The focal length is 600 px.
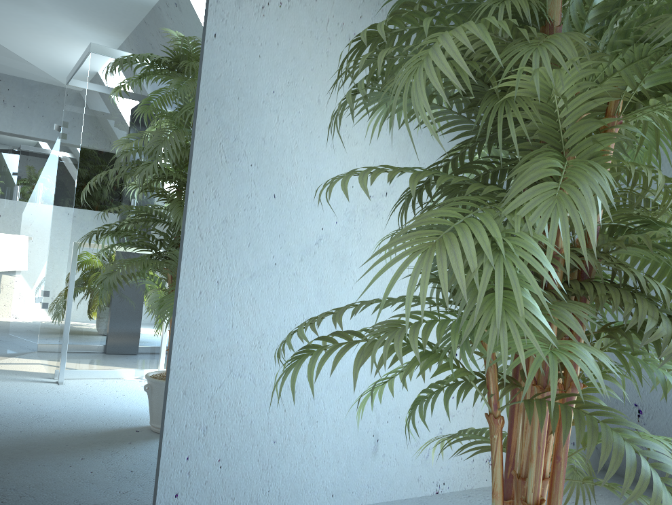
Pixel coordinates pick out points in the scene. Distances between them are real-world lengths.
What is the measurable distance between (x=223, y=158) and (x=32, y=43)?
0.60 metres

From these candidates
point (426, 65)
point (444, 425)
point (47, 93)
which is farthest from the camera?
point (444, 425)

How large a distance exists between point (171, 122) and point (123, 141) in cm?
16

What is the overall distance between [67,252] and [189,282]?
36 cm

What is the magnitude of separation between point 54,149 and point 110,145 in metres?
0.15

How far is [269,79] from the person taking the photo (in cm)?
197

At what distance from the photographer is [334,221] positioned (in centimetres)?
212

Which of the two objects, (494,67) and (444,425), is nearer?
(494,67)

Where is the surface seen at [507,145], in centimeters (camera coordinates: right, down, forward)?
(35, -22, 122)

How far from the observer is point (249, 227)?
1.95 meters

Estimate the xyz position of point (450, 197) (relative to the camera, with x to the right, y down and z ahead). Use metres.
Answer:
(0.24, -0.11, 1.26)

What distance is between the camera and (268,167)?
1978 mm

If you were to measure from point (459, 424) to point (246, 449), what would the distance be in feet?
3.10

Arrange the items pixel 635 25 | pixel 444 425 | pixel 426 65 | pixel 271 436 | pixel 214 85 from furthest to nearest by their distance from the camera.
1. pixel 444 425
2. pixel 271 436
3. pixel 214 85
4. pixel 635 25
5. pixel 426 65

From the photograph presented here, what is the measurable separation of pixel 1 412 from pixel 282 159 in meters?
1.10

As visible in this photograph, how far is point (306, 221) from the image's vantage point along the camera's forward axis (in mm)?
2061

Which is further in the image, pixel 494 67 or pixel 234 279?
pixel 234 279

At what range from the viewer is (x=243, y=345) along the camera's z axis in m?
1.95

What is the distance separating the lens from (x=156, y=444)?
1.83m

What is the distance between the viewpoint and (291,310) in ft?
6.69

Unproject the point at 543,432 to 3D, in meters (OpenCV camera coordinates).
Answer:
(0.37, 0.32, 1.08)

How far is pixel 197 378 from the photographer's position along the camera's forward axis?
1.87 m

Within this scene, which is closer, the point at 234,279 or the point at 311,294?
the point at 234,279
